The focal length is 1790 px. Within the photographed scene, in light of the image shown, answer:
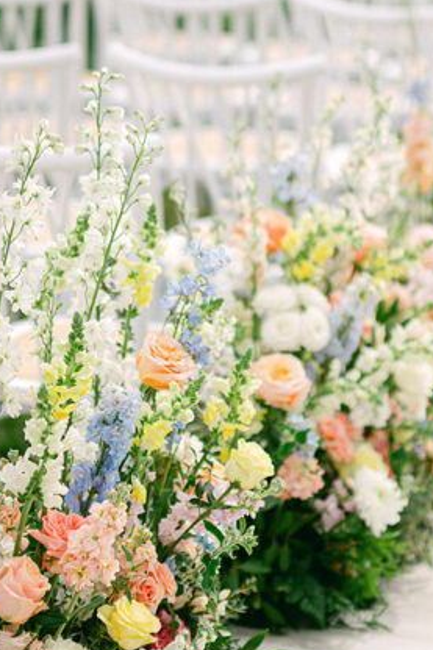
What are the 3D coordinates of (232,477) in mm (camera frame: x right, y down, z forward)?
(19, 187, 2224)

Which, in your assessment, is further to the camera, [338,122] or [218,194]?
[338,122]

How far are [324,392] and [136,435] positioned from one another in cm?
61

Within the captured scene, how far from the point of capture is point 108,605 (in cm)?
208

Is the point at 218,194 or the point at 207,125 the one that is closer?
the point at 218,194

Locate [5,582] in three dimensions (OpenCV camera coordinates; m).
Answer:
(-0.23, 0.28, 1.98)

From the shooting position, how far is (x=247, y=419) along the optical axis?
2213mm

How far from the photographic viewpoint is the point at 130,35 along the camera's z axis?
170 inches

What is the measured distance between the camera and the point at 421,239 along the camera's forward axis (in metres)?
3.10

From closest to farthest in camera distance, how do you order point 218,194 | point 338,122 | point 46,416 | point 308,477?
point 46,416
point 308,477
point 218,194
point 338,122

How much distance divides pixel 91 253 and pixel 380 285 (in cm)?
84

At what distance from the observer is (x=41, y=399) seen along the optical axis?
2000 millimetres

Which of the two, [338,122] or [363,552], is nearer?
[363,552]

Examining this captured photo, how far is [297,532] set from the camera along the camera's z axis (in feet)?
9.35

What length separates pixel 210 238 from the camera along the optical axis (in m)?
2.69

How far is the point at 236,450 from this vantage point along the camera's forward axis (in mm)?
2212

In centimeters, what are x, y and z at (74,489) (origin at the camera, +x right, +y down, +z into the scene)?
(-17, 19, 213)

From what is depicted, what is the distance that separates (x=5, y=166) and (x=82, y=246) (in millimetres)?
306

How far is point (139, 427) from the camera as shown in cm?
217

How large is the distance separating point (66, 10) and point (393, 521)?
5.43m

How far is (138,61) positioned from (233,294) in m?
0.45

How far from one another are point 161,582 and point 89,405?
0.78 ft

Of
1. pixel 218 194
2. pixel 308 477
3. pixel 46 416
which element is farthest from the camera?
pixel 218 194
